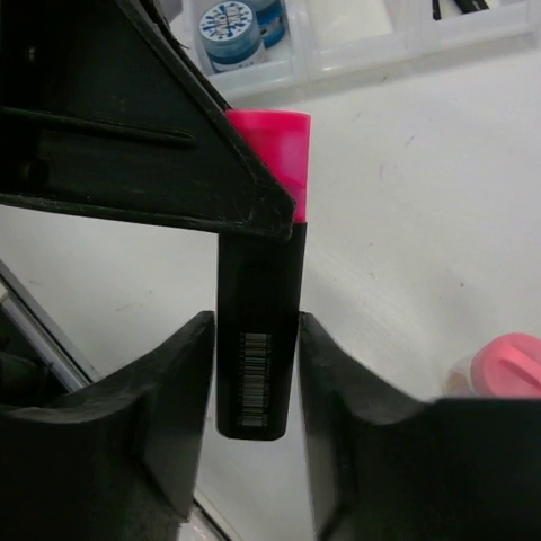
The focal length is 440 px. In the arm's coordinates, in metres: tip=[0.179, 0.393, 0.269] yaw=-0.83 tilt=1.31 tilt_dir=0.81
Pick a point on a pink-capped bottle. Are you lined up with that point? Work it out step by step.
Pink-capped bottle: at (515, 366)
Going straight down, the gripper lands at: (254, 323)
Gap right in the picture ≈ 0.113 m
Gap up in the picture ≈ 0.006 m (measured in the arm's xy plane; from this camera angle, the point appears below the landing spot)
Picture right, in the arm's axes = (cos(yaw), sin(yaw)) = (cos(-0.83), sin(-0.83)) = (0.675, -0.738)
Picture up, in the arm's axes = (-sin(yaw), cos(yaw)) = (0.738, 0.675)
Move = gap right * picture right + gap up * picture up = 0.113 * (0.675, -0.738) + 0.006 * (0.738, 0.675) = (0.081, -0.079) m
New position = tip + move = (0.179, 0.393) + (0.081, -0.079) = (0.260, 0.314) m
Distance to move = sqrt(0.081^2 + (-0.079)^2) = 0.113 m
Lined up (within 0.02 m)? 0.113 >= 0.02, so no
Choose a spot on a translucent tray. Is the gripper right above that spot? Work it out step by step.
Translucent tray: at (408, 36)
Going straight down, the gripper lands at: (254, 323)
Gap right in the picture ≈ 0.102 m
Gap up in the picture ≈ 0.361 m
Picture right, in the arm's axes = (cos(yaw), sin(yaw)) = (cos(-0.83), sin(-0.83)) = (0.675, -0.738)
Picture up, in the arm's axes = (-sin(yaw), cos(yaw)) = (0.738, 0.675)
Move = gap right * picture right + gap up * picture up = 0.102 * (0.675, -0.738) + 0.361 * (0.738, 0.675) = (0.335, 0.168) m
New position = tip + move = (0.179, 0.393) + (0.335, 0.168) = (0.514, 0.561) m
Distance to move = sqrt(0.335^2 + 0.168^2) = 0.375 m
Lined up (within 0.02 m)? 0.375 >= 0.02, so no
